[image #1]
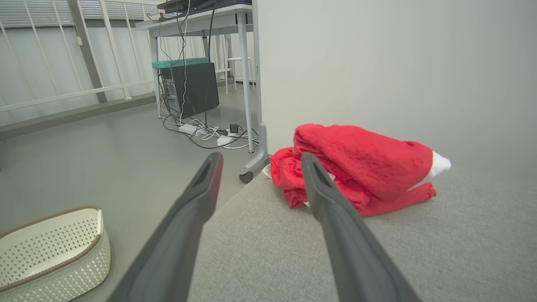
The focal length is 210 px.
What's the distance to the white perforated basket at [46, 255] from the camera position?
From the lens, the white perforated basket at [46, 255] is about 54.1cm away.
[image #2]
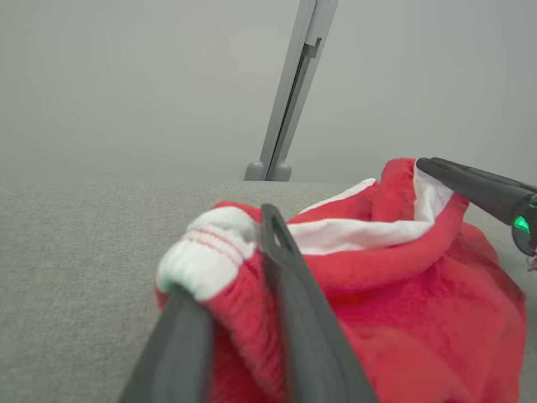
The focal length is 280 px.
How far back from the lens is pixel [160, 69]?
Pixel [160, 69] lies at roughly 44.4cm from the camera.
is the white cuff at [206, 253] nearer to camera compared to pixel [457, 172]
Yes
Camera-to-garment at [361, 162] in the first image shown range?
The garment at [361, 162] in the first image shown has a depth from the camera of 25.2cm.
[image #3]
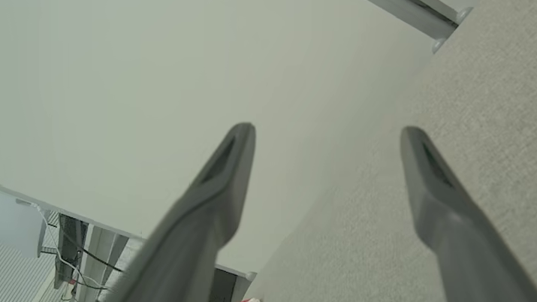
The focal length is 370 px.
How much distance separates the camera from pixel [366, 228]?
From the viewpoint of this photo, pixel [366, 228] is 33.7cm away.
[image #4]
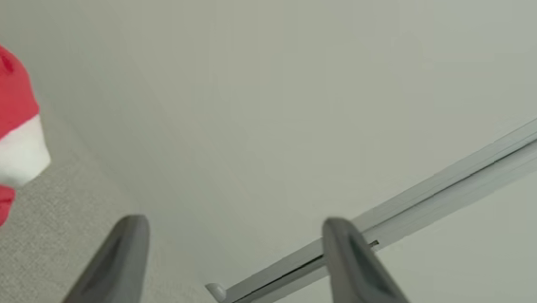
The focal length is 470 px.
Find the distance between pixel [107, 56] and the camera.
From the lens, pixel [107, 56] is about 67.1cm away.
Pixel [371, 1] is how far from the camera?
Looking through the camera, pixel [371, 1] is about 64.5cm away.
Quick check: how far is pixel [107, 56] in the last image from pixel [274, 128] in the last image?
The straight-line distance between pixel [107, 56] in the last image and pixel [274, 128] in the last image is 25.9cm.
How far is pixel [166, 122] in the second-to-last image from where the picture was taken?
The depth of pixel [166, 122] in the second-to-last image is 89.8cm.
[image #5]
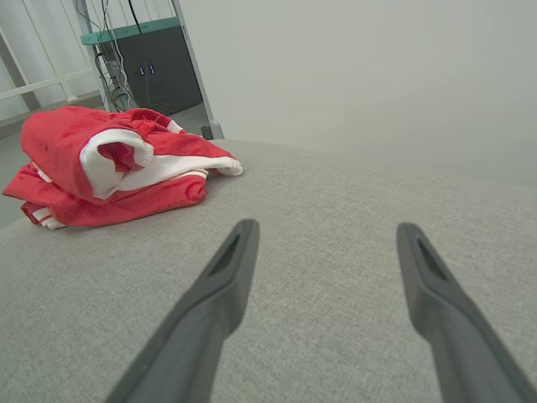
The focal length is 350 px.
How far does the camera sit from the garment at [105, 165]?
Seen from the camera, the garment at [105, 165] lies at a depth of 31.9cm.
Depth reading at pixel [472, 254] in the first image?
The z-distance from the camera to pixel [472, 254] in the first image is 21.6cm.
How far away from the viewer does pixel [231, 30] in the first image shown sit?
The range from the camera to pixel [231, 30] in the first image shown is 121.8cm.
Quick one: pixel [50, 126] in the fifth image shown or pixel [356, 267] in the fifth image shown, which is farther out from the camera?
In terms of distance to the camera, between pixel [356, 267] in the fifth image shown and pixel [50, 126] in the fifth image shown the larger belongs to pixel [50, 126] in the fifth image shown.
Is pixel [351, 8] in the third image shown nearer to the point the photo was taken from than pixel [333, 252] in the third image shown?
No
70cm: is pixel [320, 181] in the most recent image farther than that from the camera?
No
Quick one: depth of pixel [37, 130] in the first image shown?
From the lens, pixel [37, 130] in the first image shown is about 201.3cm away.
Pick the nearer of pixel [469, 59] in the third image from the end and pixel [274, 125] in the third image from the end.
Of the two, pixel [469, 59] in the third image from the end and pixel [274, 125] in the third image from the end, the one nearest the camera is pixel [469, 59] in the third image from the end.
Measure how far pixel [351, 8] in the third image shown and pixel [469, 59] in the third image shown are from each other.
The distance separating pixel [351, 8] in the third image shown and pixel [469, 59] in the third image shown is roughly 38.0cm.
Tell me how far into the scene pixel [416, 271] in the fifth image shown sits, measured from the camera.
The image puts pixel [416, 271] in the fifth image shown at a depth of 7.9cm.
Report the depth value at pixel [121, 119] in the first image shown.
Along the camera's viewing axis, pixel [121, 119] in the first image shown is 218.1cm out.
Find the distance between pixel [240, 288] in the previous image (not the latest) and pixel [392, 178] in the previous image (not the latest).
The 3D distance between pixel [240, 288] in the previous image (not the latest) and pixel [392, 178] in the previous image (not the latest) comes to 30.9cm.
